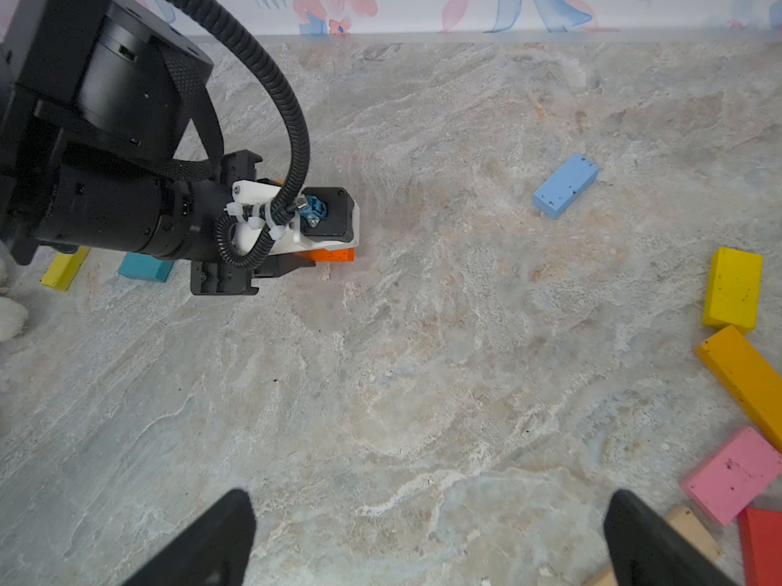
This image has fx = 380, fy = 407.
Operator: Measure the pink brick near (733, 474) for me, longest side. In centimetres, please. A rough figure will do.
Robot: 6 centimetres.
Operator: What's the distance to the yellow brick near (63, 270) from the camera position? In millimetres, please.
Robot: 463 millimetres.
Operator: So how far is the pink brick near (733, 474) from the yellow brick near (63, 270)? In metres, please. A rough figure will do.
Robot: 0.71 metres.
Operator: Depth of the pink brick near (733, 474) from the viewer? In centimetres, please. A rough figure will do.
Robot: 26 centimetres.
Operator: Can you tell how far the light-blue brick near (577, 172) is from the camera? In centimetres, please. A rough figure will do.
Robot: 37 centimetres.
